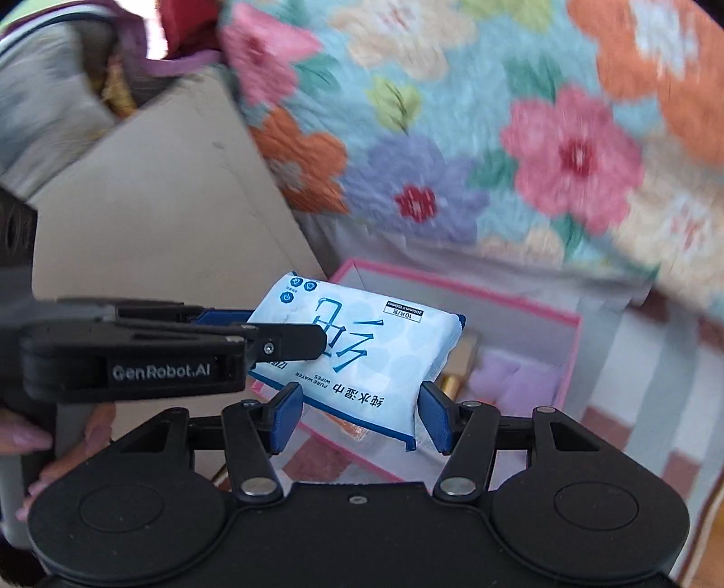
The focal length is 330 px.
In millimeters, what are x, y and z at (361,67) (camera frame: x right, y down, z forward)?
(4, -256, 283)

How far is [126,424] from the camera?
282mm

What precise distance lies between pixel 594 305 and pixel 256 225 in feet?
1.346

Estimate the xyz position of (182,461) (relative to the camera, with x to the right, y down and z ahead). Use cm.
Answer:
(-3.8, 3.2, 6.0)

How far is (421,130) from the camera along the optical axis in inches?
11.95

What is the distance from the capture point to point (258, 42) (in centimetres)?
27.5

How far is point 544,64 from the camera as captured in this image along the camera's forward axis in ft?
0.722

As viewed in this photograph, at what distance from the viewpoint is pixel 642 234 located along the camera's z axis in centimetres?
22.3

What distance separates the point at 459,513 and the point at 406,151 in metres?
0.339

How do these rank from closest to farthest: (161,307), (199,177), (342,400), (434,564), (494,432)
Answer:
(434,564)
(494,432)
(342,400)
(161,307)
(199,177)

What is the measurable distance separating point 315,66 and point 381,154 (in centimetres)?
12.1

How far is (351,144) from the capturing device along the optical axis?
1.072 ft

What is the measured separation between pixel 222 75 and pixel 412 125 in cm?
25.7

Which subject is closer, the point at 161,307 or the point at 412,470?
the point at 161,307

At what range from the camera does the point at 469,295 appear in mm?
347

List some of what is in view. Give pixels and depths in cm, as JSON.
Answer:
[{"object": "purple soft toy", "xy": [512, 380], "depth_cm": 33.1}, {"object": "striped rug", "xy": [643, 385], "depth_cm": 28.9}, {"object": "pink box", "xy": [534, 312], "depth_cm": 30.6}]

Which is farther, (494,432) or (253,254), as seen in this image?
(253,254)

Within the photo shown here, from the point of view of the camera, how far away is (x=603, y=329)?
1.103ft
